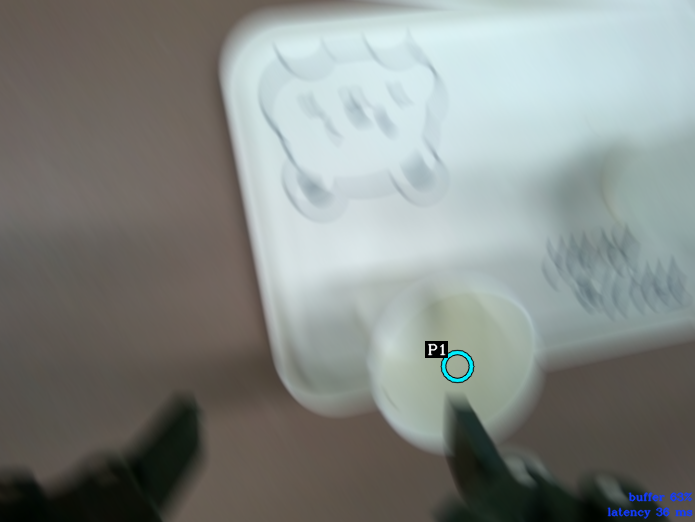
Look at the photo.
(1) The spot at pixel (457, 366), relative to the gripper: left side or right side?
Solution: right
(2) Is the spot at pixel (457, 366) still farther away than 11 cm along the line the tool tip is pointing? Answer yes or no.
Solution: no
